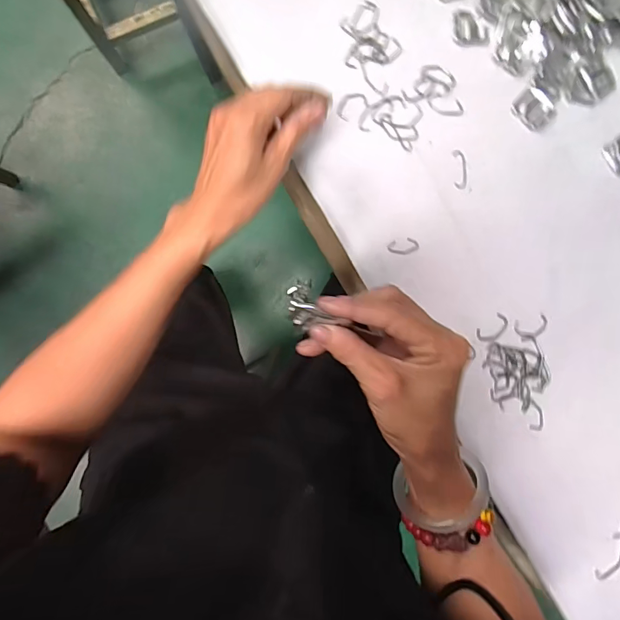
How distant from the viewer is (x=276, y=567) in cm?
26.6

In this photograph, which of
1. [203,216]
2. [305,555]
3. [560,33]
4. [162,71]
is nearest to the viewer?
[305,555]

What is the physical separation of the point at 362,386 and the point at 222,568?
13.4cm

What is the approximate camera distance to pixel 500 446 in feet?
1.333

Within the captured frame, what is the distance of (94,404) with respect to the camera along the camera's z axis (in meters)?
0.312

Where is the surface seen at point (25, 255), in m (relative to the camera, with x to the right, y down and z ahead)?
(-0.756, -0.149, 1.160)

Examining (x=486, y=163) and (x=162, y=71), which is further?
(x=162, y=71)

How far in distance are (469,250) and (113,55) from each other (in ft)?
3.570

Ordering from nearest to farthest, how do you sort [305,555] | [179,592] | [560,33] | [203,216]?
[179,592] → [305,555] → [203,216] → [560,33]

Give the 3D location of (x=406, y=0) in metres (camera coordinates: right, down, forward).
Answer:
(0.090, -0.290, 0.387)

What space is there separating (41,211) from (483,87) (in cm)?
117.5

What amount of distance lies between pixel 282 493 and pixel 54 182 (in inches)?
45.91

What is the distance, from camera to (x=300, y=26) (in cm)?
38.6

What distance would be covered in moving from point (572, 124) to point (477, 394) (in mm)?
270

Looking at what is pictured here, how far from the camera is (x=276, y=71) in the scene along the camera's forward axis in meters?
0.387

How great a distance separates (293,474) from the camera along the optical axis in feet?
1.117

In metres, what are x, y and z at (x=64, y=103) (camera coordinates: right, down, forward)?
(-0.649, -0.549, 1.130)

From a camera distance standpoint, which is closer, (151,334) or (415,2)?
(151,334)

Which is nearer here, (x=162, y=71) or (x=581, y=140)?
(x=581, y=140)

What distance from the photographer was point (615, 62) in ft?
1.284

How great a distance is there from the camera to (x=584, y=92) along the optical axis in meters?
0.389

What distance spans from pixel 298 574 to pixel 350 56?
0.413m

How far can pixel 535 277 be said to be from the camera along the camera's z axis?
1.342ft
